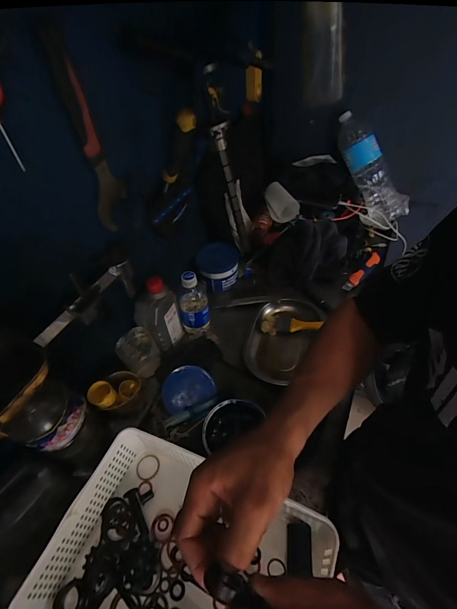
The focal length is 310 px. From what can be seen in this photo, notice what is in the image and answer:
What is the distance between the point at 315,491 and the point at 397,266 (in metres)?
0.372

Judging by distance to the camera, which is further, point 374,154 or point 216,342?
point 374,154

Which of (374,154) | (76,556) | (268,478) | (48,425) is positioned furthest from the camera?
(374,154)

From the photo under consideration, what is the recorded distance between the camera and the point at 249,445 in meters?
0.271

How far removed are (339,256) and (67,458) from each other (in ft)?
2.234

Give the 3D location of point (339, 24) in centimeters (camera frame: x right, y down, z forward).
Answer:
(17.7, -44.8, 49.8)

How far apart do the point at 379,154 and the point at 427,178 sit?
0.195 m

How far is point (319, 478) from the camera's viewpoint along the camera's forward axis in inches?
20.02

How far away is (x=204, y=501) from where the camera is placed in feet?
0.835

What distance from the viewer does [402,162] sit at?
924 millimetres

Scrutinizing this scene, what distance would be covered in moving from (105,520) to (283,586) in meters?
0.349

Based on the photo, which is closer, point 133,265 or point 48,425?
point 48,425

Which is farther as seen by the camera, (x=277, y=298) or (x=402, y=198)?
(x=402, y=198)

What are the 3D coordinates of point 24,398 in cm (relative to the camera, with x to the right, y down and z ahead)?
(-20.1, 9.3, 30.6)

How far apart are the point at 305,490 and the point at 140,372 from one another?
369 mm

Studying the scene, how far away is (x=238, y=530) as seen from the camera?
8.96 inches

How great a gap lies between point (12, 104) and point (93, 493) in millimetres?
495

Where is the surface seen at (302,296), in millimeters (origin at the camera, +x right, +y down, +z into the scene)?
(179, -19, 750)

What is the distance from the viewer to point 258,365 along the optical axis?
65.3cm

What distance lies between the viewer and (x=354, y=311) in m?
0.400

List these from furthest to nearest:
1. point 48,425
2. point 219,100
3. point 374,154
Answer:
point 374,154, point 219,100, point 48,425

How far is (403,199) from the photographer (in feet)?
3.219

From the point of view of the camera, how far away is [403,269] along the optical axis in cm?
34.4
